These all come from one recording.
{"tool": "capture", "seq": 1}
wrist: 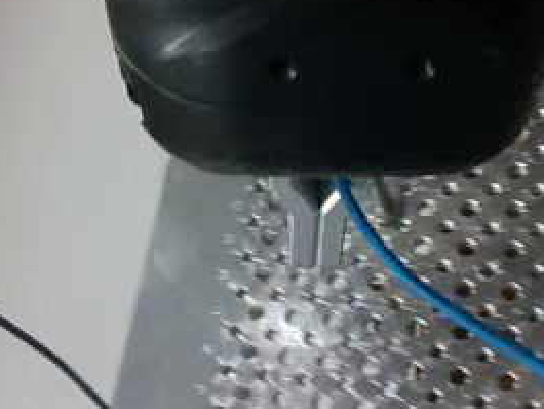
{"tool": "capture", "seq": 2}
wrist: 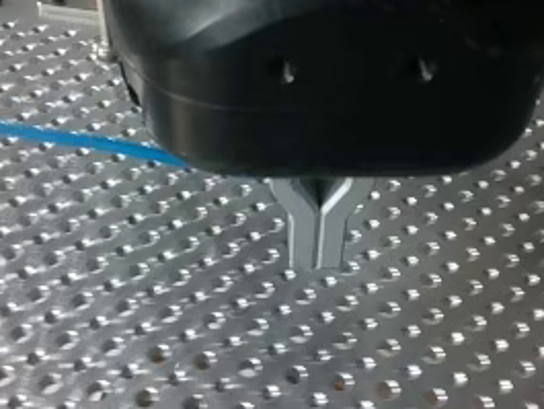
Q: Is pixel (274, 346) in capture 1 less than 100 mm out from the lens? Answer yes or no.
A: No.
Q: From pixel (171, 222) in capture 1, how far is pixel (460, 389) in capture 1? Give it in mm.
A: It comes to 171 mm.
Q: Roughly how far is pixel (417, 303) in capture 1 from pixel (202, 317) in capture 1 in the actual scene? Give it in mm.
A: 107 mm or so.
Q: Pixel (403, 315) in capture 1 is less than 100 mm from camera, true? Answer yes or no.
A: No.
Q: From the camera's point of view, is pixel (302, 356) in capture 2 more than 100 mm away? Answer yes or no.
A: Yes.
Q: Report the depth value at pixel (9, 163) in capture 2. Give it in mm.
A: The camera is 331 mm from pixel (9, 163) in capture 2.
